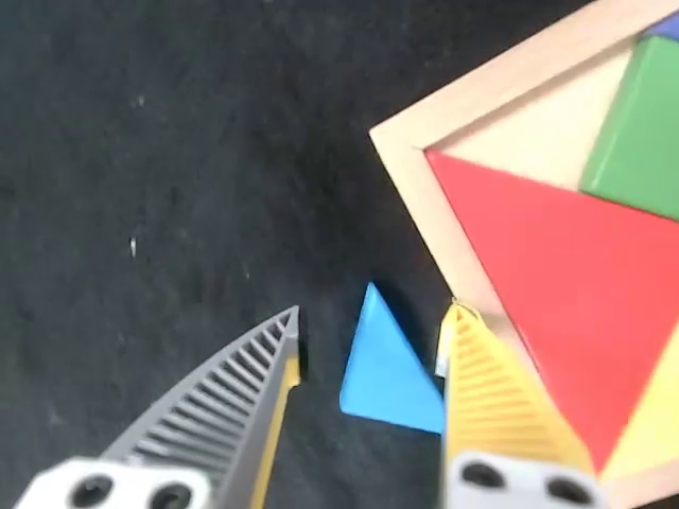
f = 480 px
range to the spot at pixel (542,232): 12 cm
direct distance the spot at pixel (232,32)–the spot at pixel (542,232): 9 cm
farther object (the spot at pixel (533,222) | the spot at pixel (477,401)): The spot at pixel (533,222)
straight-line distance the spot at pixel (477,401) to the spot at pixel (186,224): 9 cm
Euclidean distance the spot at pixel (663,202) to the spot at pixel (497,33): 5 cm
deeper of the spot at pixel (186,224) and the spot at pixel (663,202): The spot at pixel (186,224)
